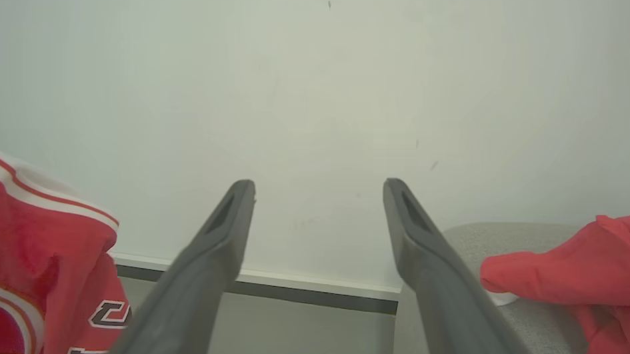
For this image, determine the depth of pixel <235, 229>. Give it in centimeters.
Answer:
around 9.5 cm
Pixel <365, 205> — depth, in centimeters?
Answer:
around 58.2 cm
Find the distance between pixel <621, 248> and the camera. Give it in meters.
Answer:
around 0.200 m
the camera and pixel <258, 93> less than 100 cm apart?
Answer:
yep
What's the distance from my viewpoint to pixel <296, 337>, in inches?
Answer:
around 25.1 in
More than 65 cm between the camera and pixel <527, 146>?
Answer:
nope
